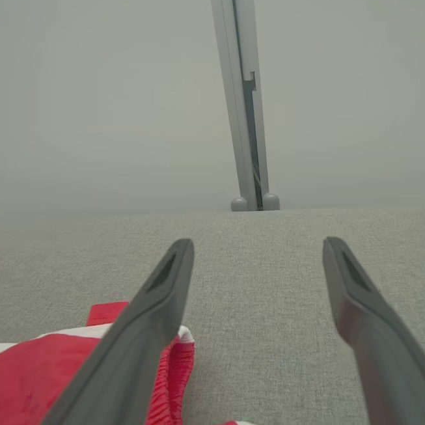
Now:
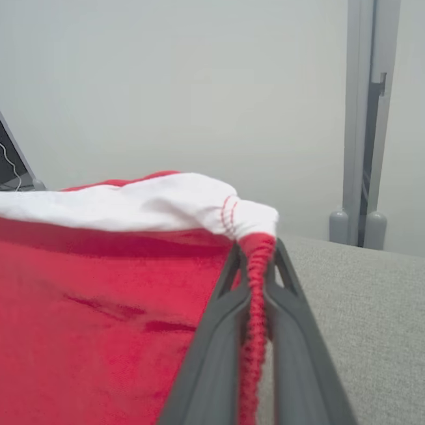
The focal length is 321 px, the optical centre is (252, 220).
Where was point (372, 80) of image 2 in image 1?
[244, 79]
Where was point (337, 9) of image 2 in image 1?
[205, 20]
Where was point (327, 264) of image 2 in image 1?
[229, 222]
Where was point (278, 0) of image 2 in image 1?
[152, 13]
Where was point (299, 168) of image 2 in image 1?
[196, 164]
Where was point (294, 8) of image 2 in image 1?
[168, 19]
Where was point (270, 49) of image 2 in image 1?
[152, 56]
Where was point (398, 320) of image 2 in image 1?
[287, 244]
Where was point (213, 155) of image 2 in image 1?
[110, 163]
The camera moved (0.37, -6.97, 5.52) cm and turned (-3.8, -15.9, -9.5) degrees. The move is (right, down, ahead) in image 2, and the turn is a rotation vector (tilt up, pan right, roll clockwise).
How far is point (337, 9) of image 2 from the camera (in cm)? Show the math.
In image 1: (205, 20)
Lens distortion: small
With the camera's turn undone = (205, 20) rotated by (3.8, 15.9, 9.5) degrees = (332, -11)
Parallax in y = -11 − 9 = -20 px
Pixels from centre = -11 − 220 = -231 px
Depth = (focal length × move down − pixels from centre × move ahead) / parallax = (321 × (-6.97) − (-231) × 5.52) / (-20) = (-2237.37 − (-1275.12)) / (-20) = -962.25 / (-20) = 48.1 cm
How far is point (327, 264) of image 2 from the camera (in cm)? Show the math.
In image 1: (229, 222)
Lens distortion: small
With the camera's turn undone = (229, 222) rotated by (3.8, 15.9, 9.5) degrees = (321, 204)
Parallax in y = 204 − 264 = -60 px
Pixels from centre = 204 − 220 = -16 px
Depth = (focal length × move down − pixels from centre × move ahead) / parallax = (321 × (-6.97) − (-16) × 5.52) / (-60) = (-2237.37 − (-88.32)) / (-60) = -2149.05 / (-60) = 35.8 cm
